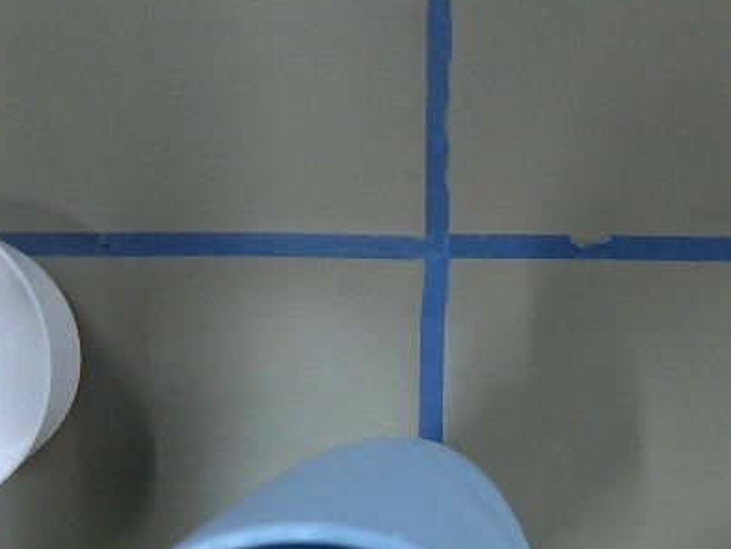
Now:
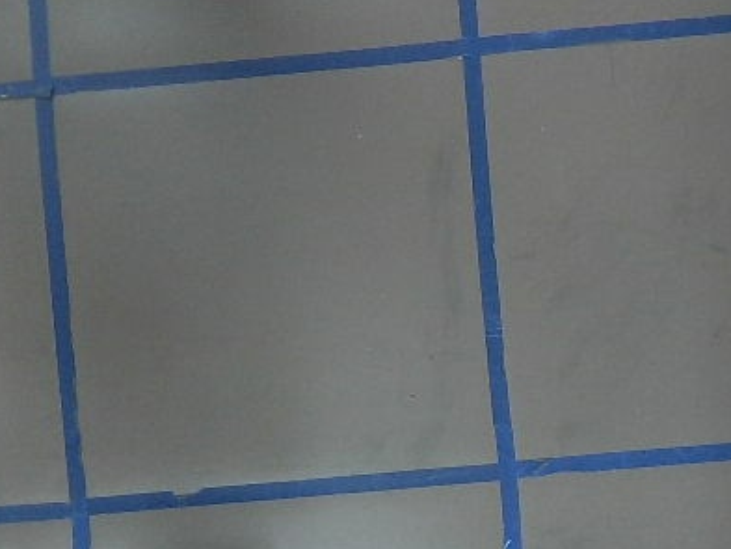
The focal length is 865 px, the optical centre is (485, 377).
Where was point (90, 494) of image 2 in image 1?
[454, 229]
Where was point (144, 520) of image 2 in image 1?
[524, 271]
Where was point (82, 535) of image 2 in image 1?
[438, 282]
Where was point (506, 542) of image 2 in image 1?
out of view
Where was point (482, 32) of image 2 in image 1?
out of view
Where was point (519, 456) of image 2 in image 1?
out of view
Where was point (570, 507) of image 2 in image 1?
out of view
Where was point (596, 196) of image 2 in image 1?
out of view
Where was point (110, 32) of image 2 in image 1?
out of view
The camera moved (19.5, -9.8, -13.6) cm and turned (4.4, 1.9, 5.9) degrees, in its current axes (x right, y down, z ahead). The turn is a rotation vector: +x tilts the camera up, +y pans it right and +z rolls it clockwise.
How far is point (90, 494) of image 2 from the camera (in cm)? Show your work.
Match in image 1: (454, 229)
Lens distortion: small
With the camera's turn undone = (454, 229) rotated by (-4.4, -1.9, -5.9) degrees = (414, 302)
Disparity in x = 414 - 90 = 324 px
Pixels from centre = 414 - 485 = -71 px
Depth = (focal length · move right - pixels from centre · move ahead) / disparity = (865 · 19.5 - (-71) · (-13.6)) / 324 = (16867.5 - 965.6) / 324 = 15901.9 / 324 = 49.1 cm
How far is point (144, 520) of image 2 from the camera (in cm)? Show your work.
Match in image 1: (524, 271)
Lens distortion: small
With the camera's turn undone = (524, 271) rotated by (-4.4, -1.9, -5.9) degrees = (488, 336)
Disparity in x = 488 - 144 = 344 px
Pixels from centre = 488 - 485 = 3 px
Depth = (focal length · move right - pixels from centre · move ahead) / disparity = (865 · 19.5 - 3 · (-13.6)) / 344 = (16867.5 - (-40.8)) / 344 = 16908.3 / 344 = 49.2 cm
